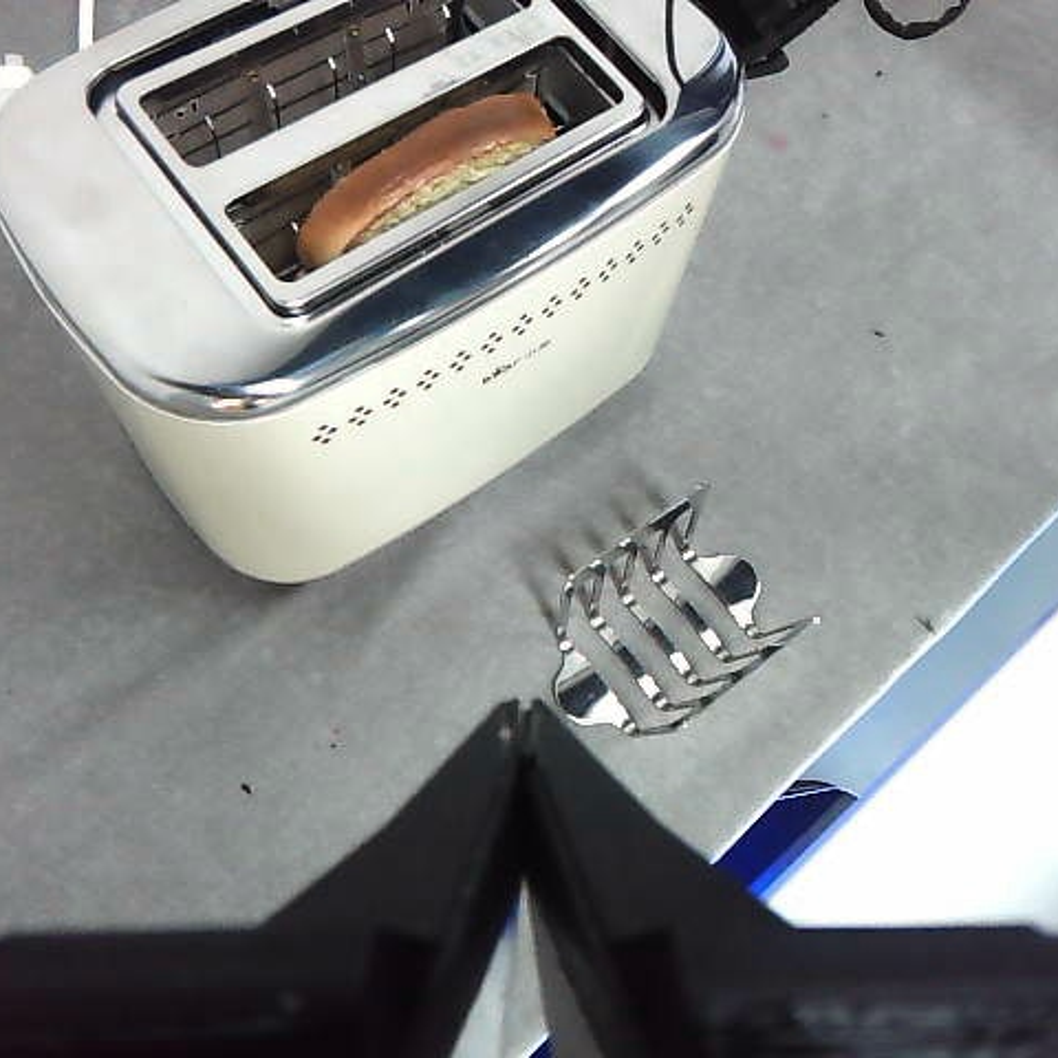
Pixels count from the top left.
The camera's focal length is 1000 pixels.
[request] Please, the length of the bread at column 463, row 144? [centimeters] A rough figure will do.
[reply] 9 centimeters end to end.
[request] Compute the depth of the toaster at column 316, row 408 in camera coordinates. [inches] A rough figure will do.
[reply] 12 inches.
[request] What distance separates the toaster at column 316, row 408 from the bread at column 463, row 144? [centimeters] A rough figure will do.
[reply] They're about 10 centimeters apart.
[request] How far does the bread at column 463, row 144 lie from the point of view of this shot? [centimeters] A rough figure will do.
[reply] I'd say 32 centimeters.
